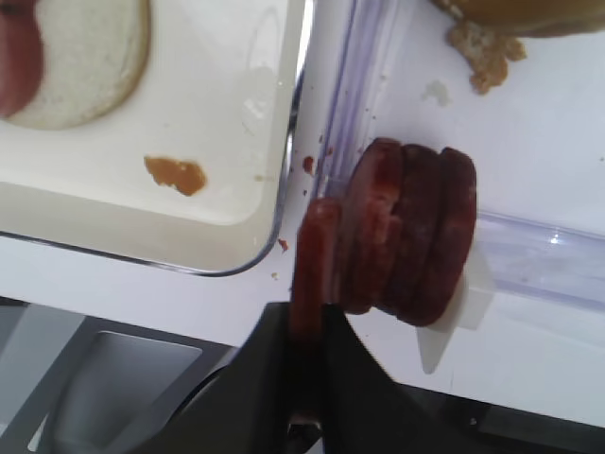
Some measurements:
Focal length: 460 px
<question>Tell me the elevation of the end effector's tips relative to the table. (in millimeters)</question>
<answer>83 millimetres</answer>
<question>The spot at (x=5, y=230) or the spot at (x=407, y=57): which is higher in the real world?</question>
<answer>the spot at (x=5, y=230)</answer>
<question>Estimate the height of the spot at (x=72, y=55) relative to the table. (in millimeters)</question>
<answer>15 millimetres</answer>
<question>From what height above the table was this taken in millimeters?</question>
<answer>173 millimetres</answer>
